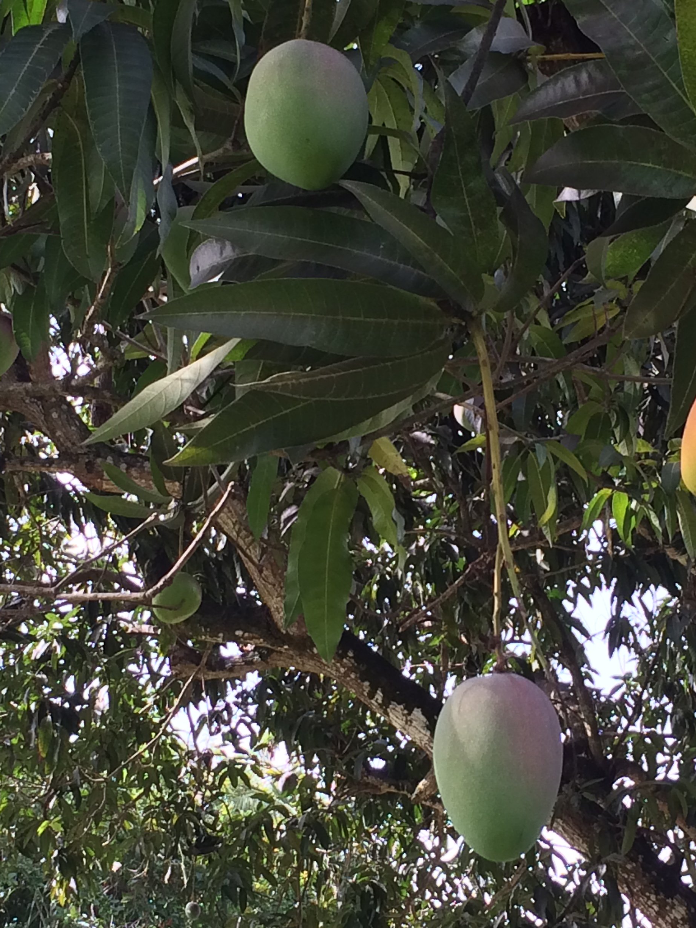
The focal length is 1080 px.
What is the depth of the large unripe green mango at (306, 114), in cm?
95.2
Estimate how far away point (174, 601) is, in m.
2.309
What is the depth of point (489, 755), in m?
0.784
